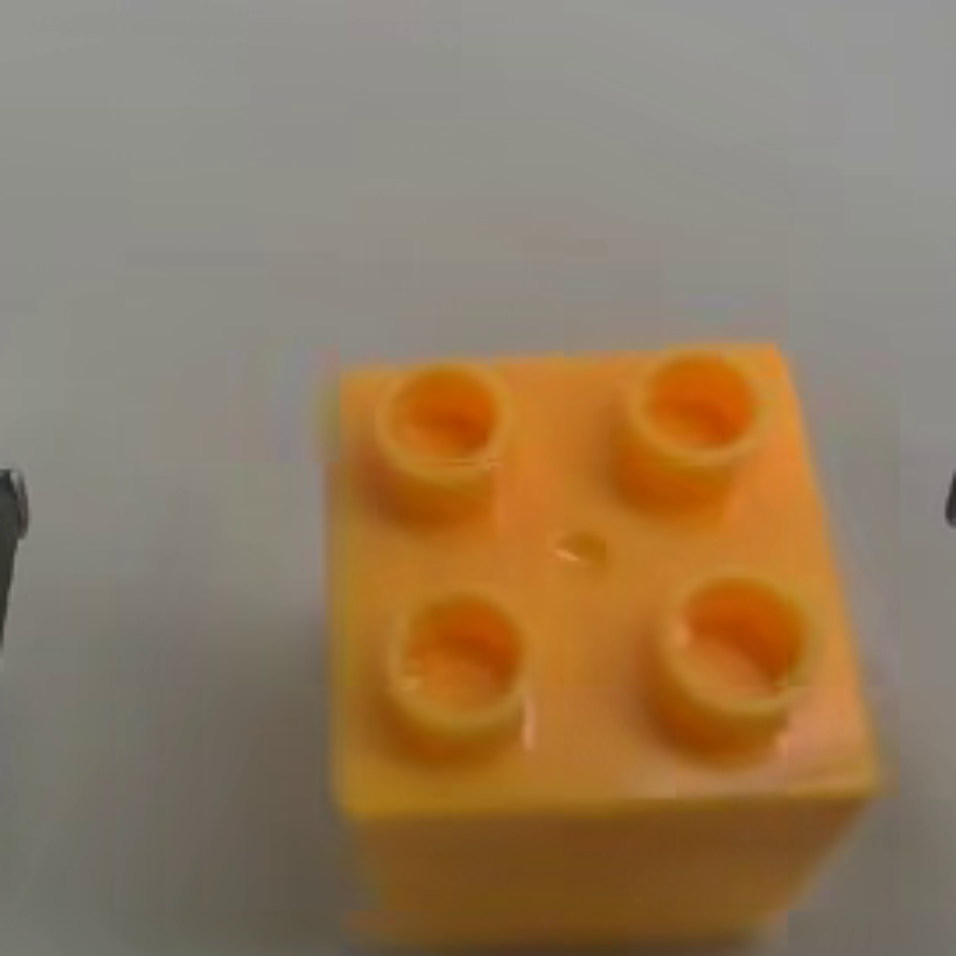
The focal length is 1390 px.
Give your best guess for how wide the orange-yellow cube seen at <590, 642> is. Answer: 3.1 cm
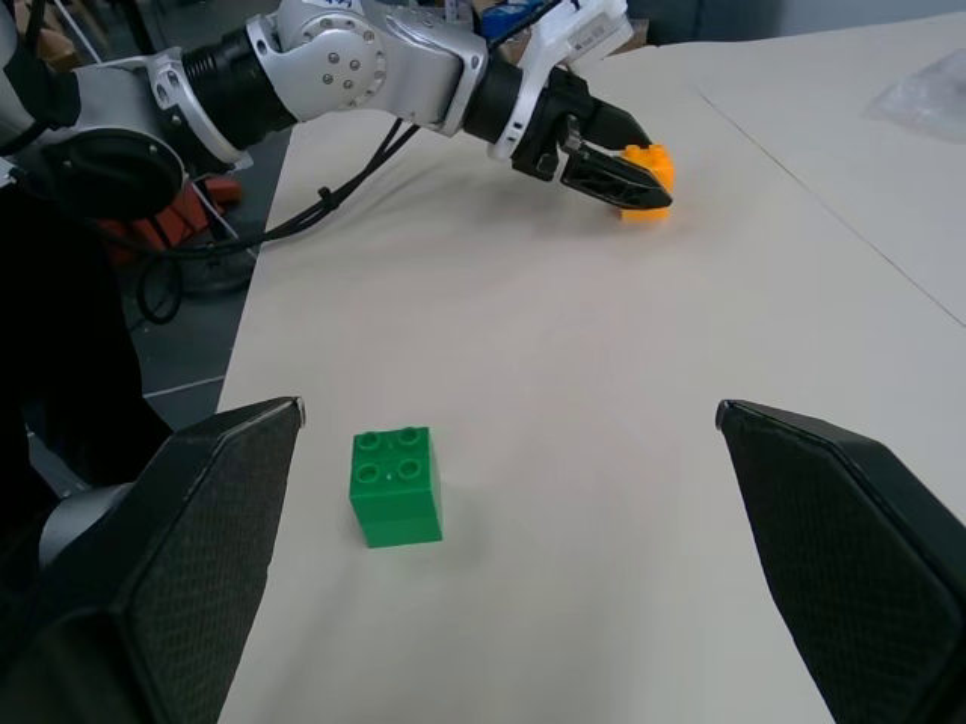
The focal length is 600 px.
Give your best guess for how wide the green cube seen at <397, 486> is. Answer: 3.2 cm
